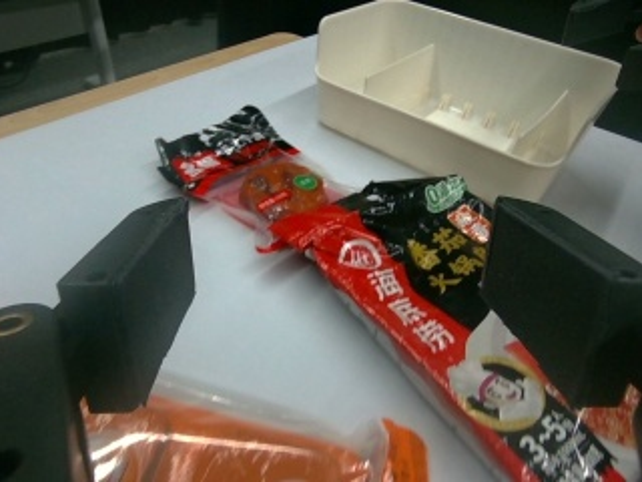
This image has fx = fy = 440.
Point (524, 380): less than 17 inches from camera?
Yes
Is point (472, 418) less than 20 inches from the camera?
Yes
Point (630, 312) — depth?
About 2.9 inches
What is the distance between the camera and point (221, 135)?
About 14.6 inches
